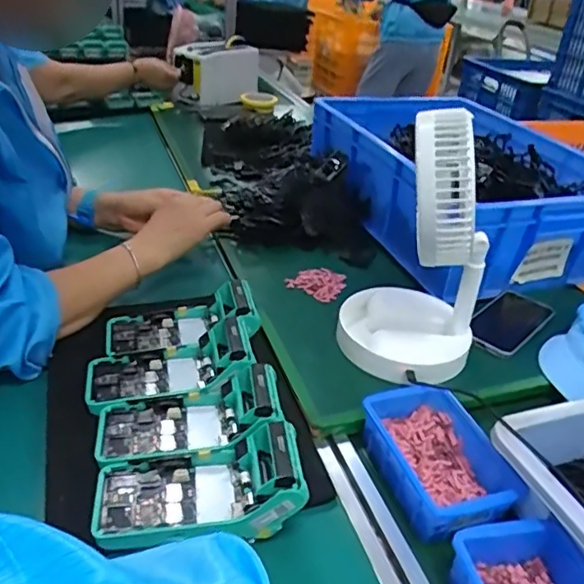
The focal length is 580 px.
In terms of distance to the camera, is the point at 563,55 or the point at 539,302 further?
the point at 563,55

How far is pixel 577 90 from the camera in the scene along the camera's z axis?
5.164 feet

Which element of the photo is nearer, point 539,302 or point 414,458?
point 414,458

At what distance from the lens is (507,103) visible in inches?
70.82

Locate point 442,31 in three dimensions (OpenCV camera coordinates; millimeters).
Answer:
(556, -965, 2139)

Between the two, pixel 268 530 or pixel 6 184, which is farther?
pixel 6 184

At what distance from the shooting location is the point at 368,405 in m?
0.562

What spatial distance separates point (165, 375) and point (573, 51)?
146.7 centimetres

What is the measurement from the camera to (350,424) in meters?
0.588

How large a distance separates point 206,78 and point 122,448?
97.9 cm

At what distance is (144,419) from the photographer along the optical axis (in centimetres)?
56.0

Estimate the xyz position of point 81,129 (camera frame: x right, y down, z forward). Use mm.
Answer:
(-446, -344, 1223)

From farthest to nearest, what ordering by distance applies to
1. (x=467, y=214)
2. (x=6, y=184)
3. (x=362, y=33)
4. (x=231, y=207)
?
(x=362, y=33) > (x=231, y=207) > (x=6, y=184) > (x=467, y=214)

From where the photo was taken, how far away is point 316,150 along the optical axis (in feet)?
3.339

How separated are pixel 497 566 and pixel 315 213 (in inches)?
22.46

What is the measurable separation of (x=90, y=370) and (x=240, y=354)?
0.162 m

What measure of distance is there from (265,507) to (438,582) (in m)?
0.159

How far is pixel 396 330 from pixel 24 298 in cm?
41.3

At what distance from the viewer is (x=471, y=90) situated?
1856 mm

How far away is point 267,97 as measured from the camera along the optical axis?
4.229 ft

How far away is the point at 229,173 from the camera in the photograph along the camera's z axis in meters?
1.065

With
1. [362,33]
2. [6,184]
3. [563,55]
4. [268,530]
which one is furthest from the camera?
[362,33]

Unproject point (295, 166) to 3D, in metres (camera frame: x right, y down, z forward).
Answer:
(0.006, -0.210, 0.966)
